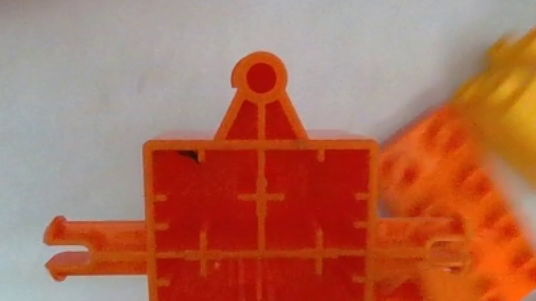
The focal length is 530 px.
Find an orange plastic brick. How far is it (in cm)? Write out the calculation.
Location: (434, 173)
Edges: (405, 131), (517, 300)
Apparent span = √((517 - 405)² + (300 - 131)²) = 203 px
Actual span ≈ 6.1 cm
Distance = focal length · actual span / apparent span = 530 · 6.1 / 203 = 15.9 cm
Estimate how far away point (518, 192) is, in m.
0.166
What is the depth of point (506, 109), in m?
0.132
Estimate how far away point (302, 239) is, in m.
0.074
